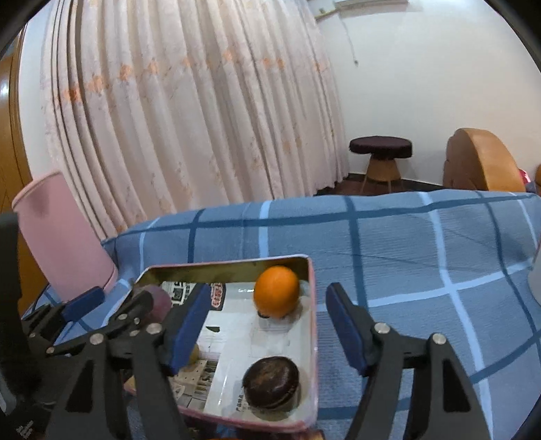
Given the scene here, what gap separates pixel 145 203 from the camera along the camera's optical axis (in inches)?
35.16

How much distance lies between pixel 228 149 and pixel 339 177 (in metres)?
1.462

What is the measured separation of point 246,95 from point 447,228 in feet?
4.358

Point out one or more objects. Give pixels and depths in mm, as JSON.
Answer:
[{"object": "dark round fruit", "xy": [271, 381], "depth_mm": 109}]

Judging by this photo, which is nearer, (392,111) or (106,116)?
(106,116)

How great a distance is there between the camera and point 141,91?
2.441 feet

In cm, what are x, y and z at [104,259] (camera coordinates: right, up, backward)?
(-29.4, -6.5, -28.8)

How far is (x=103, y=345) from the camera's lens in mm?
52

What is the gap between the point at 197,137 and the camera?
1.036m

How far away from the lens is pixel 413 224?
7.95 inches

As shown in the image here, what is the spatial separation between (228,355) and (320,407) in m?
0.093

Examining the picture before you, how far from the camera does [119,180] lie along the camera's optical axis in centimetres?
76.4

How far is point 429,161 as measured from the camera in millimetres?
1758

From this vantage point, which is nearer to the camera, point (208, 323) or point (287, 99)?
point (208, 323)

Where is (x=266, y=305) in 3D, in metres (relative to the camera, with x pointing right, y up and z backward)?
(-0.003, -0.071, -0.168)

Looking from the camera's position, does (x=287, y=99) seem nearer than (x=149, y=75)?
No

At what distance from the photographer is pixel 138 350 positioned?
0.054 metres

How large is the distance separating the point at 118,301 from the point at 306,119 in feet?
6.261
